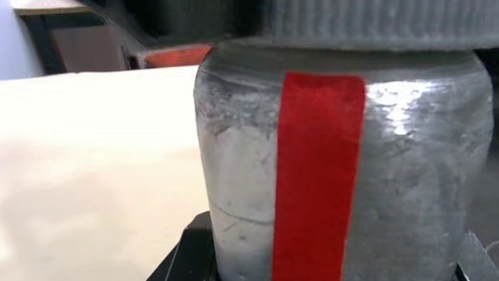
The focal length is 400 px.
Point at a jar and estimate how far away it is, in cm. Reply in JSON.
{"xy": [339, 252], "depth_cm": 5.6}
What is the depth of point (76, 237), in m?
0.36
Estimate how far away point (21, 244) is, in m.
0.36
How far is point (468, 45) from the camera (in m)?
0.06
